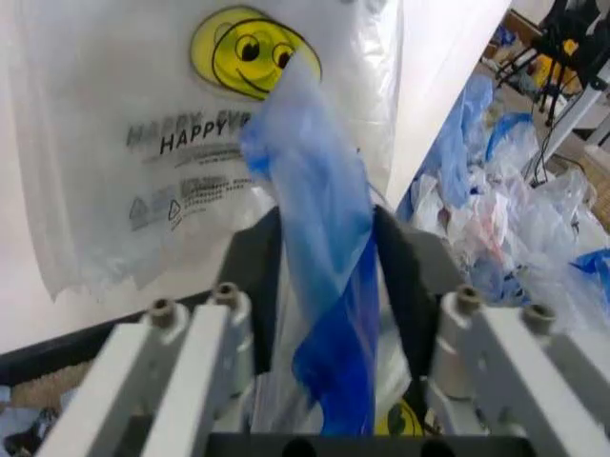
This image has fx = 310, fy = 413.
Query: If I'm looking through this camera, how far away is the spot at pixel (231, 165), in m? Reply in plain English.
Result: Seen from the camera, the spot at pixel (231, 165) lies at a depth of 0.363 metres.
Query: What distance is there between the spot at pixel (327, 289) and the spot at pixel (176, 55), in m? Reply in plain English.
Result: Measured in 3D, the distance from the spot at pixel (327, 289) to the spot at pixel (176, 55) is 0.213 metres.
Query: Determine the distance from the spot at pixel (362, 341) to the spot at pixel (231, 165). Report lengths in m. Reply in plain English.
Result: The spot at pixel (362, 341) and the spot at pixel (231, 165) sit about 0.273 metres from each other.
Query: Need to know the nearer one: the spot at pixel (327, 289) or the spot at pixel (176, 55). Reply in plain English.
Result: The spot at pixel (327, 289) and the spot at pixel (176, 55) differ in depth, and the closer of them is the spot at pixel (327, 289).
